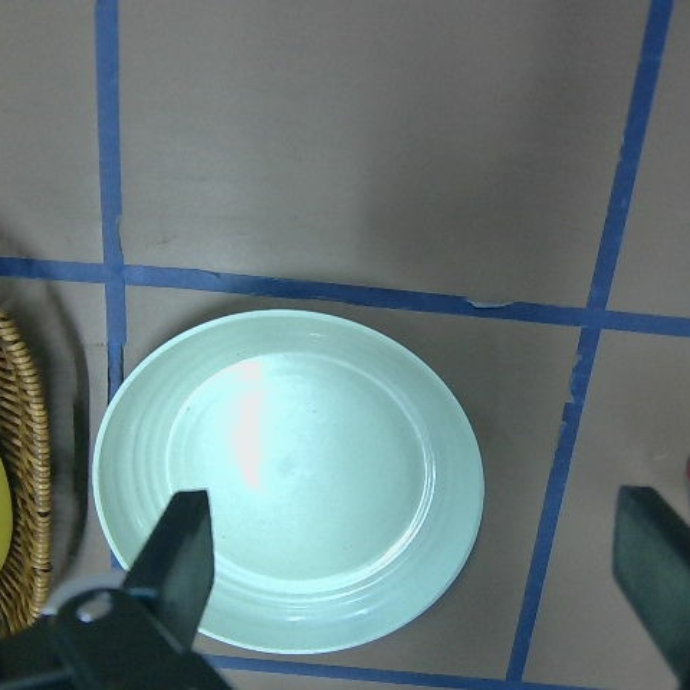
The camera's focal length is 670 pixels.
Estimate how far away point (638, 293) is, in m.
0.329
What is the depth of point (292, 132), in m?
0.307
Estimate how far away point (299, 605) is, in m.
0.377
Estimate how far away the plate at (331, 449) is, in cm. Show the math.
True size: about 19.4 cm
Edges: (148, 357), (433, 600)
Size in the image = sqrt((433 - 148)^2 + (600 - 357)^2) = 375 px
Distance = focal length * true size / size in the image = 670 * 19.4 / 375 = 34.7 cm
